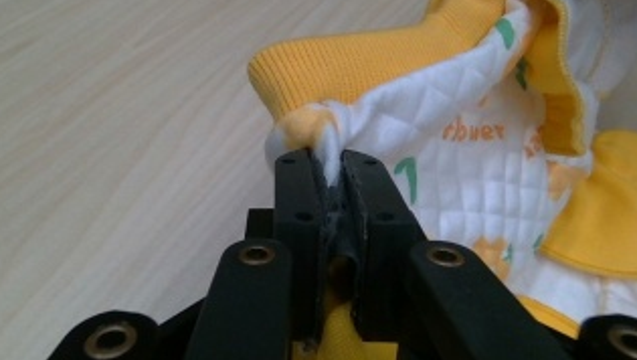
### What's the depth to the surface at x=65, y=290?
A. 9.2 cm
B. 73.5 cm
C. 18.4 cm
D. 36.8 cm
C. 18.4 cm

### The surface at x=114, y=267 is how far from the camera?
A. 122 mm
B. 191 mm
B. 191 mm

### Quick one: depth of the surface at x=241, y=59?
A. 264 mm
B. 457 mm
A. 264 mm

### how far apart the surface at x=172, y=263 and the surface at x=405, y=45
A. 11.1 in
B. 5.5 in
B. 5.5 in

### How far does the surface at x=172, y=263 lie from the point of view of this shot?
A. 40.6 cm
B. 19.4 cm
B. 19.4 cm

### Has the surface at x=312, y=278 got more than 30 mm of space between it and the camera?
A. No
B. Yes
B. Yes

